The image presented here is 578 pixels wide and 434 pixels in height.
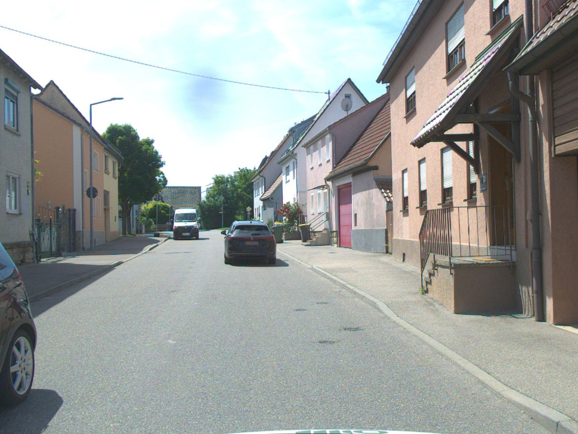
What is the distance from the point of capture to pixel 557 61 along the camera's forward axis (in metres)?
7.61

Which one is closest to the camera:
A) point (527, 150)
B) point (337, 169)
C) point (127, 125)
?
point (527, 150)

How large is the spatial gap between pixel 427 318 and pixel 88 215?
27322mm

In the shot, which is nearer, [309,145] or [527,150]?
[527,150]

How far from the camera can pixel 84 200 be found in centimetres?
3096

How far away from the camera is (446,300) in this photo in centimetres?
956

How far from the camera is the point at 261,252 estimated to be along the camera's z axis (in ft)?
63.5

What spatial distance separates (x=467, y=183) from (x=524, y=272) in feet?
10.5

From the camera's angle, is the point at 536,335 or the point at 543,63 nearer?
the point at 536,335

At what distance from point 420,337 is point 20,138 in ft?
59.7

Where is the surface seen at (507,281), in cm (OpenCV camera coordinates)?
(337, 94, 888)

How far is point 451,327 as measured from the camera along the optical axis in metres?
7.80

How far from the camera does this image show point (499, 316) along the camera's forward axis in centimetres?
828

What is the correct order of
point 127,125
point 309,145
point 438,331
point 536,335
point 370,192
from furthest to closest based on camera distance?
point 127,125 > point 309,145 > point 370,192 > point 438,331 > point 536,335

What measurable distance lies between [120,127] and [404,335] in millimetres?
50554

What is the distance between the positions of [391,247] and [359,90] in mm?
21348

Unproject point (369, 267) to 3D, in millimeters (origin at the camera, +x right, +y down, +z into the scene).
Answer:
(2259, 1355, 16297)

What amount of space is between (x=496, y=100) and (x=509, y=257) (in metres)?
2.55

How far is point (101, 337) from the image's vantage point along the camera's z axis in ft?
25.0

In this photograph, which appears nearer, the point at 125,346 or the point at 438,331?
the point at 125,346

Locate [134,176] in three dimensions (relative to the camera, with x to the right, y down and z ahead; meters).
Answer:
(-13.74, -3.45, 52.69)

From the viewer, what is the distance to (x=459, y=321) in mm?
8122

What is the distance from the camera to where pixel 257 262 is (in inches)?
824
